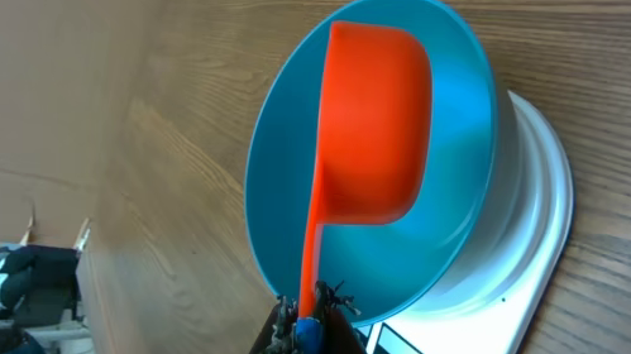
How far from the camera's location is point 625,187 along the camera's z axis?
19.8cm

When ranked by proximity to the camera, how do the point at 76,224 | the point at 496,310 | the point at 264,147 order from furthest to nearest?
the point at 76,224, the point at 264,147, the point at 496,310

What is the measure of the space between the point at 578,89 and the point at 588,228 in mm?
77

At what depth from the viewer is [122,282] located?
0.693 m

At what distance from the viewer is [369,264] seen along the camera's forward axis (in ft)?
0.811

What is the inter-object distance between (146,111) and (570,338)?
0.776 meters

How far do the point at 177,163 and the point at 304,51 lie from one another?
0.427 metres

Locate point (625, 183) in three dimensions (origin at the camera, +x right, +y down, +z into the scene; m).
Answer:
(0.153, 0.003, 0.199)

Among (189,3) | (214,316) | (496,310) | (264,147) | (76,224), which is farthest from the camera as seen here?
(76,224)

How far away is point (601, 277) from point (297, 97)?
19.5 centimetres

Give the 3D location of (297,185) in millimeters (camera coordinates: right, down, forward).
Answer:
(-12, 6, 279)

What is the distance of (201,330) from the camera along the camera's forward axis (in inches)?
18.49

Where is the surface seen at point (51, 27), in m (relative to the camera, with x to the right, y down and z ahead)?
(-0.488, -0.277, 0.758)

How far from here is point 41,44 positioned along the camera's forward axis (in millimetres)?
759

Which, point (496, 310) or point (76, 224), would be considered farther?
point (76, 224)

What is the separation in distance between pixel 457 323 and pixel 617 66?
16.1cm

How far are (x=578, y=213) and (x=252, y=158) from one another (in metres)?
0.189

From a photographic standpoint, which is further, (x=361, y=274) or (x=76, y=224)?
(x=76, y=224)

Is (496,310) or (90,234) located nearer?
(496,310)

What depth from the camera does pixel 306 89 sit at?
265 mm

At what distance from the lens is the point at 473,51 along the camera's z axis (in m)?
0.174

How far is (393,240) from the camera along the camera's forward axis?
0.810ft

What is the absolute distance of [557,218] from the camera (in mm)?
198
